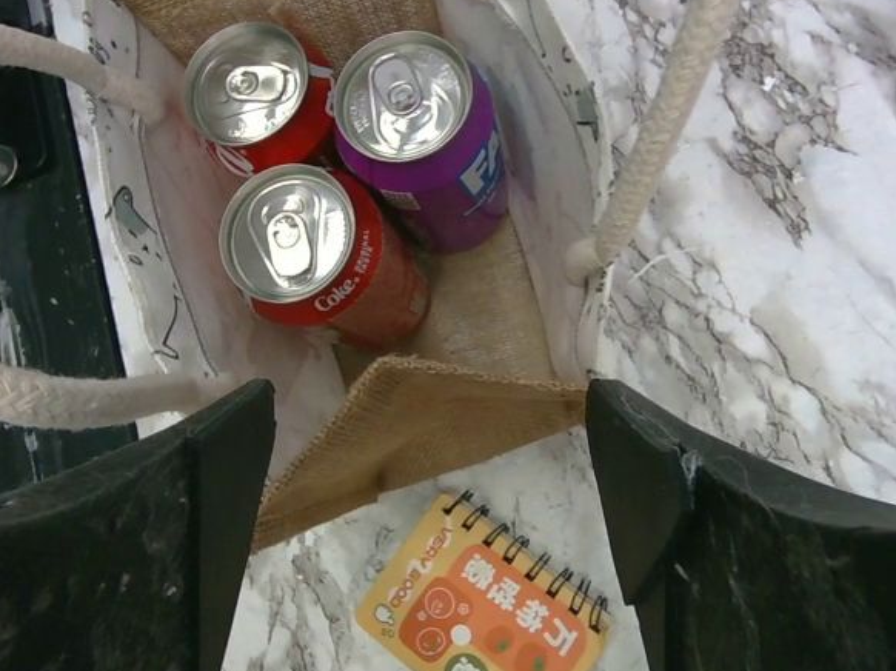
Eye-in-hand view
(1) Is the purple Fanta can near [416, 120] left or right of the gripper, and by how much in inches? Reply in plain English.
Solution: Close to 0.3 inches left.
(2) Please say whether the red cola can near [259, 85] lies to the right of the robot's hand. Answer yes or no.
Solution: no
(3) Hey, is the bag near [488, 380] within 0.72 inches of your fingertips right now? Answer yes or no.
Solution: no
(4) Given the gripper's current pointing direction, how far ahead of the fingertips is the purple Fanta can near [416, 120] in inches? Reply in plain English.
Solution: 4.8 inches in the pointing direction.
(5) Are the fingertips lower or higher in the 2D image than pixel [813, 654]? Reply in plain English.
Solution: In the 2D image, the fingertips appear higher than pixel [813, 654].
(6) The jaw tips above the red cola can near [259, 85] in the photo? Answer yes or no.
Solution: No.
